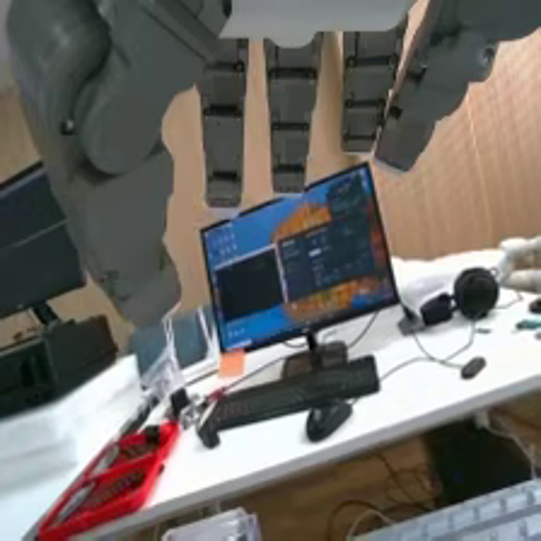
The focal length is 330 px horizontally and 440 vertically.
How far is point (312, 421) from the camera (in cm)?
64.1
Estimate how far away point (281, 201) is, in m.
1.015
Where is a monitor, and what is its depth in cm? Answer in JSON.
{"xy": [300, 259], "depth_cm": 99.2}
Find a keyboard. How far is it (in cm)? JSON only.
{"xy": [288, 397], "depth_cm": 81.0}
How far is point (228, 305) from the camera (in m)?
1.031
